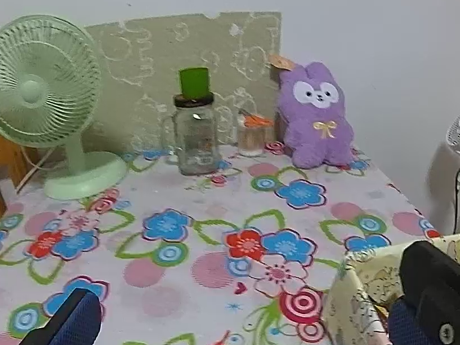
### The purple plush rabbit is how far from the camera? Use inches. A rough figure will do. Answer in a sentence.
Measured from the camera, the purple plush rabbit is 25 inches away.

### Can you measure the purple plush rabbit at [315, 114] to the green lid at [195, 83]? Use inches. A rough figure will do. Answer in a sentence.
The distance from the purple plush rabbit to the green lid is 9 inches.

### Would a 7 inches slot accommodate the purple plush rabbit widthwise? Write 1 for yes and 0 for no.
1

### Which has the lower depth value, the green lid or the green desk fan? Answer in a sentence.
Between the green lid and the green desk fan, the one more in the foreground is the green desk fan.

### Please give distance of the green desk fan at [39, 85] from the small jar at [254, 137]. Use inches. A rough figure will do. Answer in a sentence.
The direct distance between the green desk fan and the small jar works out to 16 inches.

